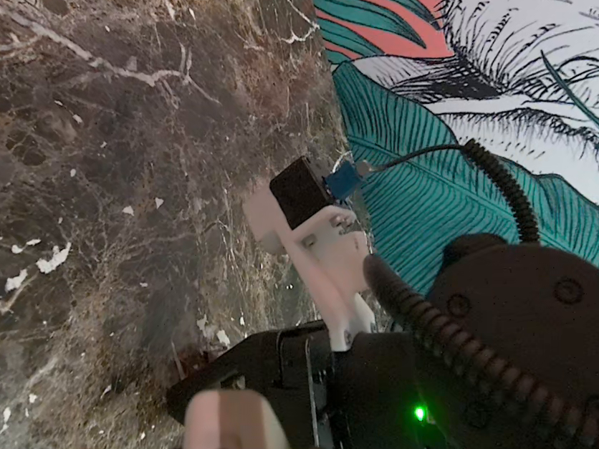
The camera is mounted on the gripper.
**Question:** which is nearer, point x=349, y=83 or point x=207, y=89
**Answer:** Point x=207, y=89

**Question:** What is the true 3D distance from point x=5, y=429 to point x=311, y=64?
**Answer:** 21.3 in

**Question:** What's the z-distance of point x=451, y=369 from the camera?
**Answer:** 5.6 in

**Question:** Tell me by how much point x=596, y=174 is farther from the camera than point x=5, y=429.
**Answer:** 20.0 in

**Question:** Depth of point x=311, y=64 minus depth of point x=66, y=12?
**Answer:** 15.0 in

